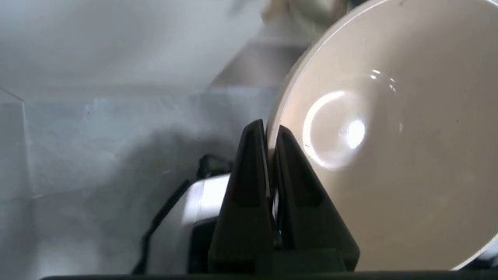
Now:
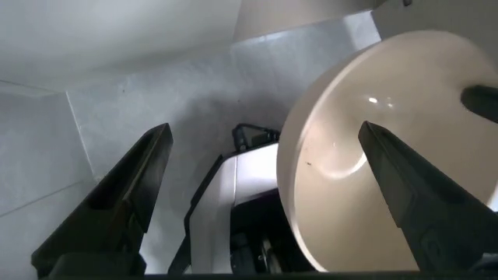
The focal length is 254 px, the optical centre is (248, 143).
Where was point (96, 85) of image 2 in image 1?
[60, 102]
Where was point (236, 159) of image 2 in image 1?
[203, 182]
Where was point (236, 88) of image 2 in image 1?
[197, 126]
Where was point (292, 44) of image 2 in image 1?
[247, 99]
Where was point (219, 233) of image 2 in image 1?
[179, 253]
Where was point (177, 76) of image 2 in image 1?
[144, 108]
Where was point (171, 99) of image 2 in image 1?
[135, 128]
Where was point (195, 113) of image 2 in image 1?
[157, 144]
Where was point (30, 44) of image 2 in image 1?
[56, 56]
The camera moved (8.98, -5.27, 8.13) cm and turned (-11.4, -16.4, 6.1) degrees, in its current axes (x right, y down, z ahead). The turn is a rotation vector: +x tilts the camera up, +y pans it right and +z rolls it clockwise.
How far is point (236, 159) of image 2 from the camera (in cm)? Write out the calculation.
Same point in image 1: (203, 182)
Lens distortion: small
Corrected for the turn = (203, 182) rotated by (11.4, 16.4, -6.1) degrees = (278, 131)
Shift in x = 278 − 236 = 42 px
Pixels from centre = 278 − 248 = 30 px
Depth = (focal length × move right − pixels from centre × move ahead) / shift = (254 × 8.98 − 30 × 8.13) / 42 = (2280.92 − 243.9) / 42 = 2037.02 / 42 = 48.5 cm
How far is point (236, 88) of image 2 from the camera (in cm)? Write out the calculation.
Same point in image 1: (197, 126)
Lens distortion: small
Corrected for the turn = (197, 126) rotated by (11.4, 16.4, -6.1) degrees = (266, 76)
Shift in x = 266 − 236 = 30 px
Pixels from centre = 266 − 248 = 18 px
Depth = (focal length × move right − pixels from centre × move ahead) / shift = (254 × 8.98 − 18 × 8.13) / 30 = (2280.92 − 146.34) / 30 = 2134.58 / 30 = 71.2 cm
